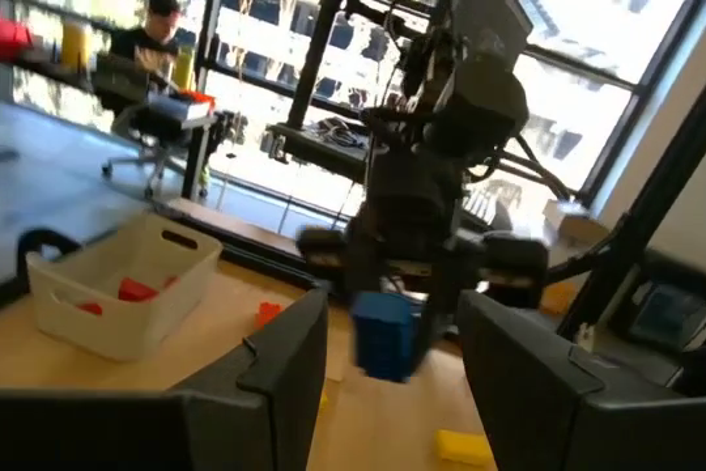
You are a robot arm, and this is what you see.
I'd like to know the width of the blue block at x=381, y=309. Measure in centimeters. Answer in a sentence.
The true width of the blue block at x=381, y=309 is 3.4 cm.
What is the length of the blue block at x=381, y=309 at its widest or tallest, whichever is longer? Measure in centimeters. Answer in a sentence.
Physically, the blue block at x=381, y=309 is about 5.7 cm in length.
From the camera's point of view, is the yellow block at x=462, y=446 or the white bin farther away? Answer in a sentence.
Between the yellow block at x=462, y=446 and the white bin, the one that lies farther from the camera is the white bin.
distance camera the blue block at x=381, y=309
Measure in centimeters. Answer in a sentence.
Measured from the camera, the blue block at x=381, y=309 is 25.8 cm away.
